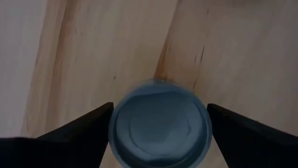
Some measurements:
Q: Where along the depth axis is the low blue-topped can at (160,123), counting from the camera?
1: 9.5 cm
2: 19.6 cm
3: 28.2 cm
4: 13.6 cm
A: 1: 9.5 cm
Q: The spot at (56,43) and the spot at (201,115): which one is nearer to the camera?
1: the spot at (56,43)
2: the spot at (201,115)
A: 2: the spot at (201,115)
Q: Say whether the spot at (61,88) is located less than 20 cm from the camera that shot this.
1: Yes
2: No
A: 1: Yes
